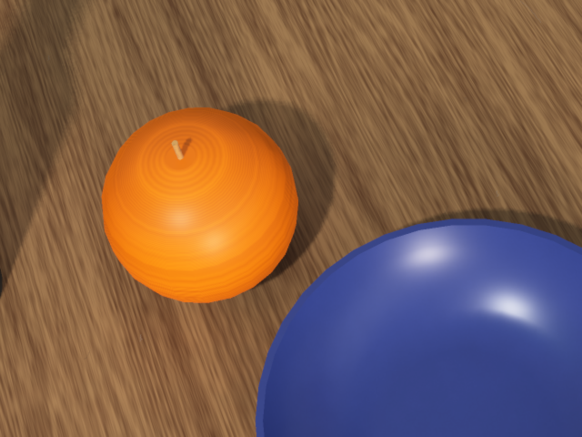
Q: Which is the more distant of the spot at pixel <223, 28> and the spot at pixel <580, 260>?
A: the spot at pixel <223, 28>
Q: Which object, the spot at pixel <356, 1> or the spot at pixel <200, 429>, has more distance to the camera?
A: the spot at pixel <356, 1>
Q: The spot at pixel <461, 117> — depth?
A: 0.50 m
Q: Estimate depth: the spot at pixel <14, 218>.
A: 0.50 m
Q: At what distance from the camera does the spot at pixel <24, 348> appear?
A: 0.47 m
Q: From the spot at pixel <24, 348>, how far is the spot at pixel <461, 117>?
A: 0.23 m
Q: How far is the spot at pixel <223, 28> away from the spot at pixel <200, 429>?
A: 0.22 m
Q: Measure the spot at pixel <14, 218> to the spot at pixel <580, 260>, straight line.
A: 0.27 m
